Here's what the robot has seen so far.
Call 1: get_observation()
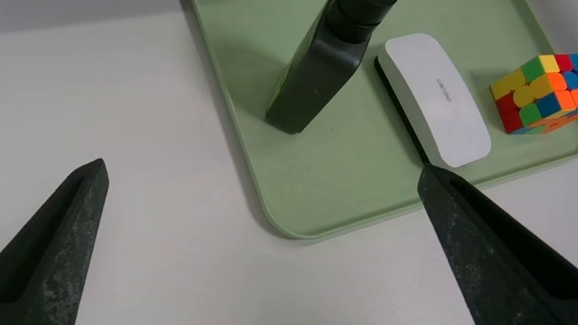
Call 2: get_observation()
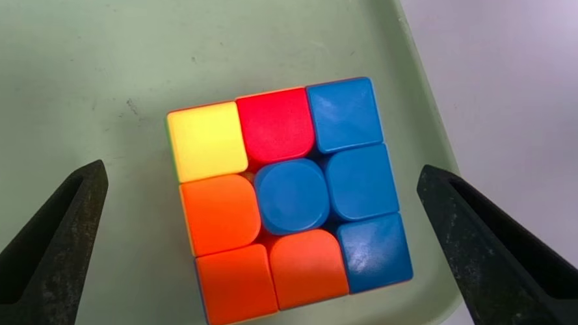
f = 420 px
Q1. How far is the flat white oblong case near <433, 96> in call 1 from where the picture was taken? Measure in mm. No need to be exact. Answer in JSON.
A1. {"value_mm": 360}

